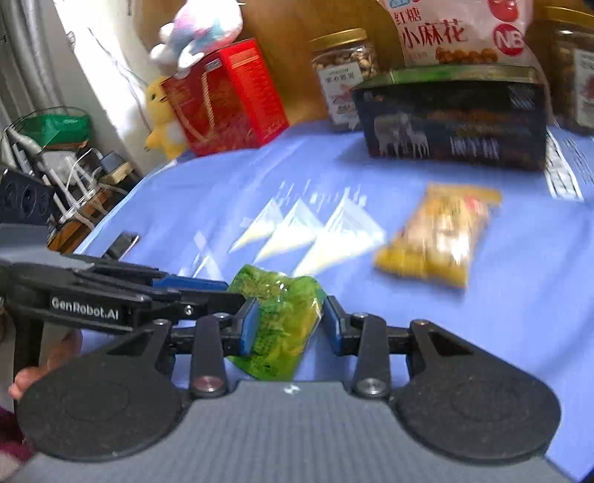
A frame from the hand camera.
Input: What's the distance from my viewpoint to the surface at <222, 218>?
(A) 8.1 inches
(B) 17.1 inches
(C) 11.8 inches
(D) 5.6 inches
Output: C
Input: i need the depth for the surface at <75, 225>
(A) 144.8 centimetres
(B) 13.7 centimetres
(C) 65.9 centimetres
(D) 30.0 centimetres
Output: C
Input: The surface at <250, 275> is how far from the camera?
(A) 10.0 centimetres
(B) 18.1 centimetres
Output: B
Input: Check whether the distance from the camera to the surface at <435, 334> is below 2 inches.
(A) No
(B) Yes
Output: A
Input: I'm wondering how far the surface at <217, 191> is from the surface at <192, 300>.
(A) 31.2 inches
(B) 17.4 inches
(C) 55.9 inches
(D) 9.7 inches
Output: D
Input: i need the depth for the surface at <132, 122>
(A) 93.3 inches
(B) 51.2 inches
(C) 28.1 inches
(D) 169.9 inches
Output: C
